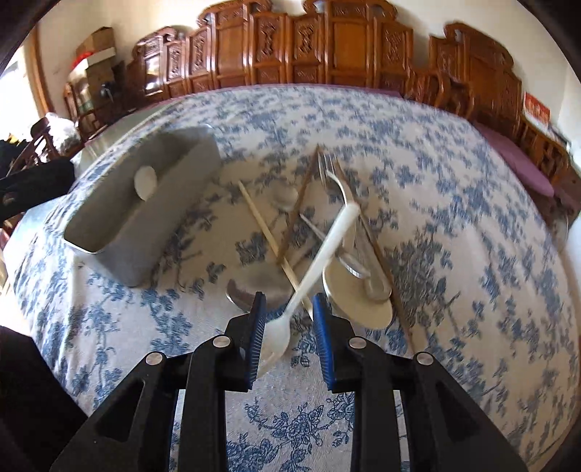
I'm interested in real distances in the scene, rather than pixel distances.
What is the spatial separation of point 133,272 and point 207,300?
0.247 ft

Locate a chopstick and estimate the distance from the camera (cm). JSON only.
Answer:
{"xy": [264, 225], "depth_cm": 20.2}

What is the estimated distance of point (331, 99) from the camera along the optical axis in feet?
1.508

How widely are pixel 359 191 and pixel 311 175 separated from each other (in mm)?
59

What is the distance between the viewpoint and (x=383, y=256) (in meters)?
0.176

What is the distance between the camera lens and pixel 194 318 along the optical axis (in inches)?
5.99

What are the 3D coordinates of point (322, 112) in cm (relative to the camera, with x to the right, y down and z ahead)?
(6.7, -26.8, 39.3)

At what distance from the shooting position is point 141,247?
161 mm

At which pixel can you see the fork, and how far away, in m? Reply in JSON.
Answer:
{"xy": [332, 174], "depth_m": 0.240}

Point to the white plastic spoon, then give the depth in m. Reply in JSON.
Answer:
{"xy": [279, 337], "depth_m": 0.141}

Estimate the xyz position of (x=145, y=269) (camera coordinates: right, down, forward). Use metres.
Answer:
(-0.130, 0.022, 0.170)

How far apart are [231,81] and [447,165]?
4.495 ft

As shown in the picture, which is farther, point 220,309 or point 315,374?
point 220,309

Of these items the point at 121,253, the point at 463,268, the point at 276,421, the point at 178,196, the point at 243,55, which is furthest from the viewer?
the point at 243,55

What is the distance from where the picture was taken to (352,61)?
2.876ft

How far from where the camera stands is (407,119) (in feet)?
1.274

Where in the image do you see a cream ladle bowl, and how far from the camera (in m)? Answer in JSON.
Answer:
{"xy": [359, 294], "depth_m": 0.147}

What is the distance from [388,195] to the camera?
0.738 ft

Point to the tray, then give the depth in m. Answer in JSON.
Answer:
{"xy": [145, 232], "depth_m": 0.163}

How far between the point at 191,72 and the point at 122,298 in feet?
5.327

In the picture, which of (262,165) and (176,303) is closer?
(176,303)

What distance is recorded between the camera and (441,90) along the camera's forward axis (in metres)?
0.471
